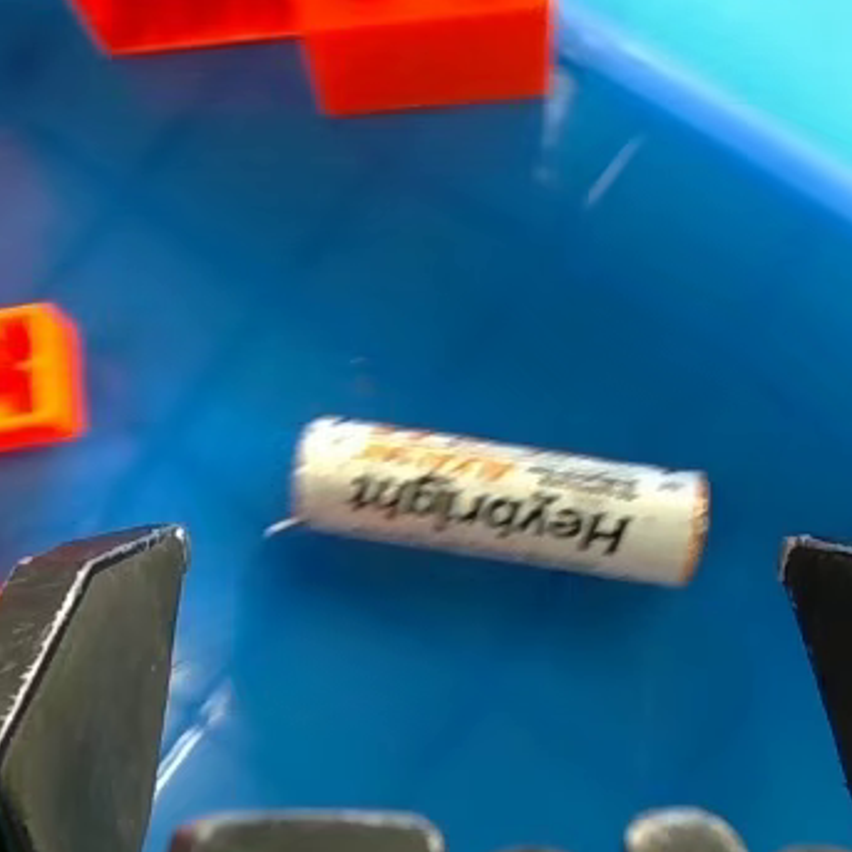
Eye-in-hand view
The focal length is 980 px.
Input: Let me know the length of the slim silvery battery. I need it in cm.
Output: Around 4.9 cm
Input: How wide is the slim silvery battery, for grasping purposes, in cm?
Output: Around 1.4 cm
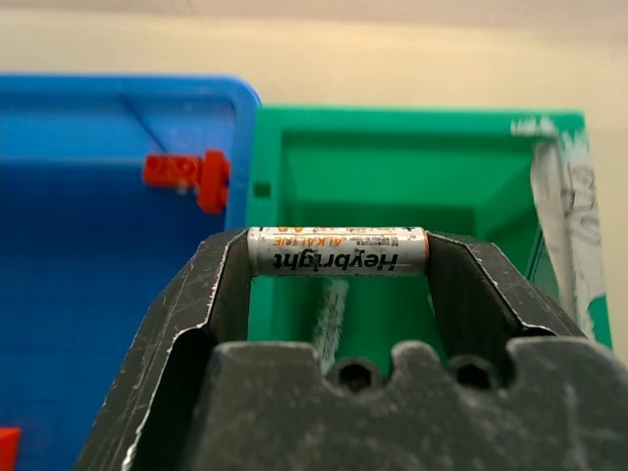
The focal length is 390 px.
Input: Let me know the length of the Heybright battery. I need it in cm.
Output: Around 4.6 cm
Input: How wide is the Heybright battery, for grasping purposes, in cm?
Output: Around 1.2 cm
